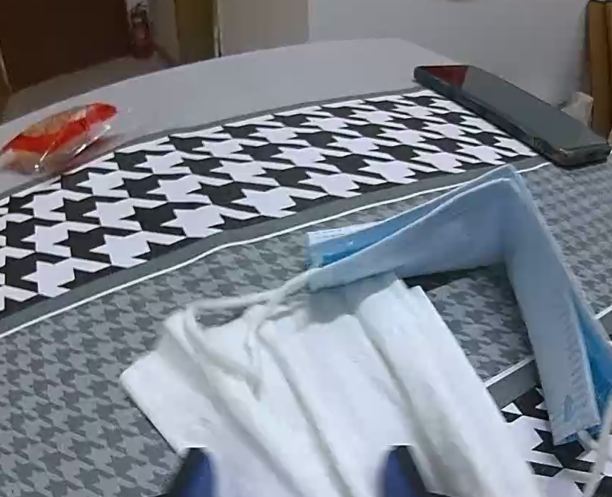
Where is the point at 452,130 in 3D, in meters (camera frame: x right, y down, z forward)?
(0.099, -0.085, 0.298)

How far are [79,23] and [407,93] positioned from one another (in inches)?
140.64

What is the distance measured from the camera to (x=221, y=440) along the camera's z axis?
0.124m

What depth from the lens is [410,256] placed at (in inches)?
6.63

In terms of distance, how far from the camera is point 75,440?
12.4 cm

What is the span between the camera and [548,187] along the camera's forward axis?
248 millimetres

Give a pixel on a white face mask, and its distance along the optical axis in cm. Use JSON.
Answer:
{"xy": [323, 411], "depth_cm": 13.0}

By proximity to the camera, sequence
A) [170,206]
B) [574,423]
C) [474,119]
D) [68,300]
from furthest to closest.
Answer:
[474,119] → [170,206] → [68,300] → [574,423]

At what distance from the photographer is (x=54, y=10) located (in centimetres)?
276.9

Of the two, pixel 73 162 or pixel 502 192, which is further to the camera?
pixel 73 162

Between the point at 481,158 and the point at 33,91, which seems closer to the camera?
the point at 481,158

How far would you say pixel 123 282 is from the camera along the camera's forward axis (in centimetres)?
18.0

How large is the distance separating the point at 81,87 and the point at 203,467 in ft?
10.774

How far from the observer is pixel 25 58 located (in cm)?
286.3

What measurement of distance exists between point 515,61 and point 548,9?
29.9 centimetres

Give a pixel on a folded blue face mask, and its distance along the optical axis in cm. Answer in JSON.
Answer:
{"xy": [516, 262], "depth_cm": 16.3}

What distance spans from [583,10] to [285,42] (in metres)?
1.348

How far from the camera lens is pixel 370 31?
4.196 ft

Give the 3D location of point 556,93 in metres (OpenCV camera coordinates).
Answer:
(1.124, -0.760, 1.787)
